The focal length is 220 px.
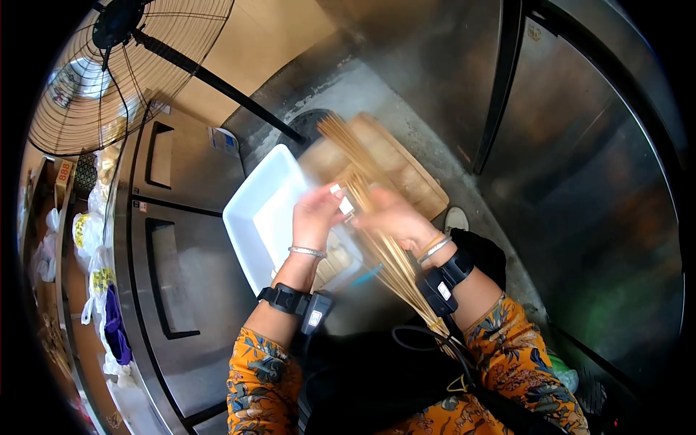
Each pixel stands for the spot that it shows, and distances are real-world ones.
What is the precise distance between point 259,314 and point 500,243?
79.3 centimetres

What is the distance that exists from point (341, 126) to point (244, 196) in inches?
12.42

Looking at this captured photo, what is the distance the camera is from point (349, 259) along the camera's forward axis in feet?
1.411

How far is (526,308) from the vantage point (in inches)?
24.93

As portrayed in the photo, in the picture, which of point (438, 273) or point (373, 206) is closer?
point (438, 273)

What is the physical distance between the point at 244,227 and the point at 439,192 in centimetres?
50.1

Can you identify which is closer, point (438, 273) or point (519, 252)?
point (438, 273)

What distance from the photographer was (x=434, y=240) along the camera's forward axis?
0.940 feet

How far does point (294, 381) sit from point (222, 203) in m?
0.650

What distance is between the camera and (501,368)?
18.4 centimetres

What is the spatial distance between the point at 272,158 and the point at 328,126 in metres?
0.171

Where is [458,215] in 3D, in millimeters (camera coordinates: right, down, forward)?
(367, -27, 750)

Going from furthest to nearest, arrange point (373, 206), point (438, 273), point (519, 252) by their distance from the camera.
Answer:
point (519, 252)
point (373, 206)
point (438, 273)

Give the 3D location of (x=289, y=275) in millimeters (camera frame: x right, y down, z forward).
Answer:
(-91, 71, 287)

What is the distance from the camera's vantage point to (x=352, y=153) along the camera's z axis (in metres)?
0.517

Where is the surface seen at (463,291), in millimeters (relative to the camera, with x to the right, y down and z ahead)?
(145, 94, 269)

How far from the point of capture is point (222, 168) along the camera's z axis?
0.838 metres

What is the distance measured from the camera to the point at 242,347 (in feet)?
0.795

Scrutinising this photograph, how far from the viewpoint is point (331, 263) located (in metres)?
0.441

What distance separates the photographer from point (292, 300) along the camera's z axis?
27.9cm

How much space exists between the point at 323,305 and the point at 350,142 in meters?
0.391

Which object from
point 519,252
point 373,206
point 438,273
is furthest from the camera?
point 519,252
